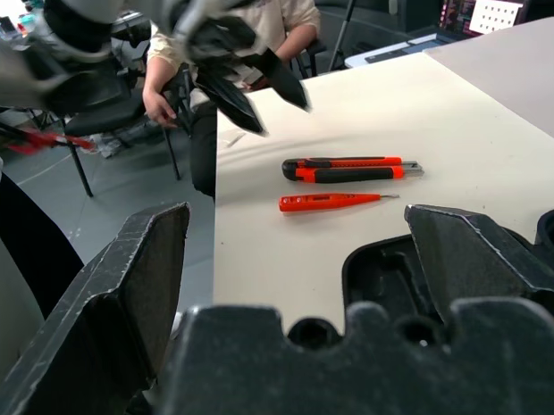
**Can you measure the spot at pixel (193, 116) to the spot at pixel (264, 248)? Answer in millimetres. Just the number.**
928

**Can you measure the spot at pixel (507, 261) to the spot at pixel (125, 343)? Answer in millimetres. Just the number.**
68

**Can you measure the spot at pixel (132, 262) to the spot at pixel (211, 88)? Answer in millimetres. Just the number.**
294

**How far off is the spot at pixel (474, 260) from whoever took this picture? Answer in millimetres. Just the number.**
72

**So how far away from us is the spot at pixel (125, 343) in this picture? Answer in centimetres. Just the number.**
6

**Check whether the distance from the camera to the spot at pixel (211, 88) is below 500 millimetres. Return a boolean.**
true

